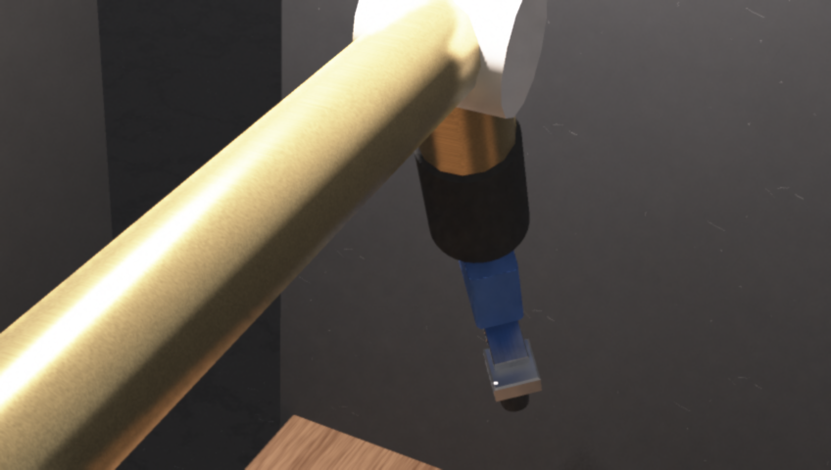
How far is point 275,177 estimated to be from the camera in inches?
18.86

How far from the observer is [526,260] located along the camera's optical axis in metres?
1.001

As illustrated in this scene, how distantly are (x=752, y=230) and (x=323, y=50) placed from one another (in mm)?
283

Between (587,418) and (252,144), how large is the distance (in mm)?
591

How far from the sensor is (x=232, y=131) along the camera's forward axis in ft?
9.041

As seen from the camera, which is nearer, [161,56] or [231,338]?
[231,338]

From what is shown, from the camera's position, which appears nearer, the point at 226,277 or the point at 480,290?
the point at 226,277

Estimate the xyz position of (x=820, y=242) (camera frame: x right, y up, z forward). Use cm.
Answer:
(22.8, -0.4, 90.1)

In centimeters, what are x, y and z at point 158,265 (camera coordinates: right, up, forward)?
(-6.8, -0.8, 42.4)

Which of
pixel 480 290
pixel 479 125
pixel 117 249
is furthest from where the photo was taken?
pixel 480 290

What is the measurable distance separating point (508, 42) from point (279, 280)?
0.185 metres

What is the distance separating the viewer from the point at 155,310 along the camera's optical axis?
0.411 metres

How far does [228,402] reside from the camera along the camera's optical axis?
84.88 inches

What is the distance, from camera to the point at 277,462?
3.681 ft

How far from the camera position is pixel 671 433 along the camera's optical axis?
1016mm

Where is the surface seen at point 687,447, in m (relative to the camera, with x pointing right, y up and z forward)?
(0.172, -0.135, 1.016)

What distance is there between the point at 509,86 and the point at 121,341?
27.2 cm

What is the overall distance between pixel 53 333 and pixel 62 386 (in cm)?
1.8

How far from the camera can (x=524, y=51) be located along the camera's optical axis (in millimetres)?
641

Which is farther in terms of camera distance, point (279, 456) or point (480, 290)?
point (279, 456)

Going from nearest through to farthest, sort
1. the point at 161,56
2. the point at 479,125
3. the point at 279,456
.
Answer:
the point at 479,125 < the point at 279,456 < the point at 161,56

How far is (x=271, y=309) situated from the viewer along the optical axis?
2.335 metres

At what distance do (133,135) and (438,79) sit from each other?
220.7 centimetres
